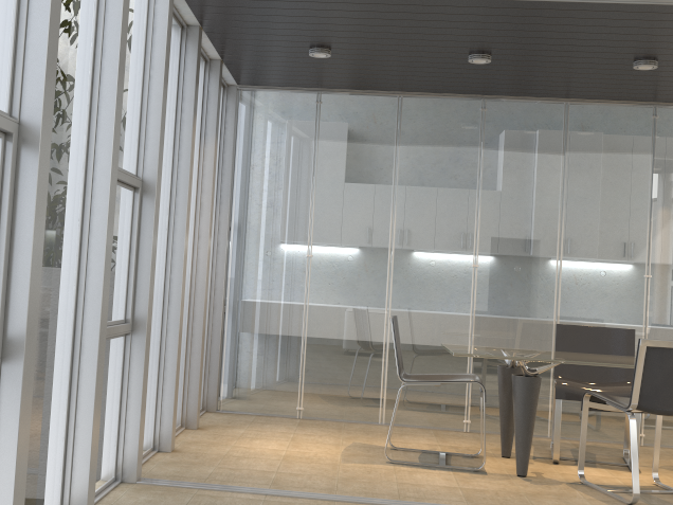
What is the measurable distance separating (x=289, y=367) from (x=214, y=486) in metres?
2.72

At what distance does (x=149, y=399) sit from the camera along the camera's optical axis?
18.5 feet

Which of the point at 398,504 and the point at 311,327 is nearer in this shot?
the point at 398,504

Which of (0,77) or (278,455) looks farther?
(278,455)

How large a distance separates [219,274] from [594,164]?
3.14 metres

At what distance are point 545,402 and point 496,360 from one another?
506mm

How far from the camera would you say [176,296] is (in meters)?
5.85

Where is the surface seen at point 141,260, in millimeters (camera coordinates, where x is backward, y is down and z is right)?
(-4946, 46, -1042)

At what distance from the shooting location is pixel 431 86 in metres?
7.38

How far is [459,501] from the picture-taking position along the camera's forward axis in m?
5.12

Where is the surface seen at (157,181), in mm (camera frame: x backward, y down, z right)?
(-4964, -380, -961)

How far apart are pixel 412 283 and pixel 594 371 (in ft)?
5.09

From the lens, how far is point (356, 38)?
604 cm

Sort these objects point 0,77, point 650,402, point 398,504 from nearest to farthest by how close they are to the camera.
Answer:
point 0,77 → point 398,504 → point 650,402

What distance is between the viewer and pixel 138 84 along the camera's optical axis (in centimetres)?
488

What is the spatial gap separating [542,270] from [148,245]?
3.78 m

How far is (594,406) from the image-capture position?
19.4ft

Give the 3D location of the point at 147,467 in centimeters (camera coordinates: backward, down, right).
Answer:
(-534, 123, -108)

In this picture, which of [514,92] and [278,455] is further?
[514,92]

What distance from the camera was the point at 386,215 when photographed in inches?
303

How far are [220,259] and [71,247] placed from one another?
378 cm

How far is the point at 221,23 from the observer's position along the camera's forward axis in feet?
19.1

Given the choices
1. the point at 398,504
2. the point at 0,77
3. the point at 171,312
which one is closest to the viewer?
the point at 0,77
